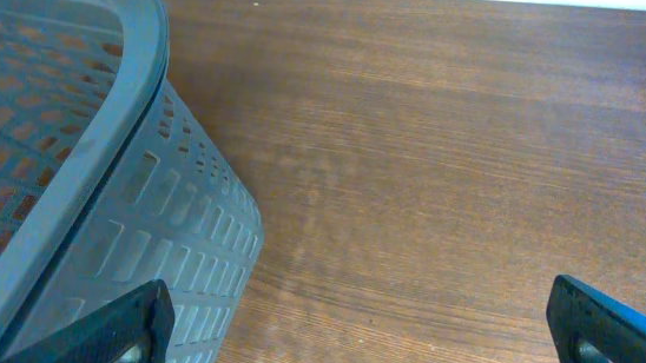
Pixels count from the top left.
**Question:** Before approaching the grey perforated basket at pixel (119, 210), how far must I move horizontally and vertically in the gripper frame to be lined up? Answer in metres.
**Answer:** Left by 0.111 m / down by 0.024 m.

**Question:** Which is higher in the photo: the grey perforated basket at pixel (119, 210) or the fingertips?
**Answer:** The grey perforated basket at pixel (119, 210).

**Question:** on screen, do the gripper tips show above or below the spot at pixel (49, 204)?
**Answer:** Below.

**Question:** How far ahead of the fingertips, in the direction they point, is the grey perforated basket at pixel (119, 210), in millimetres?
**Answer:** 76 mm.

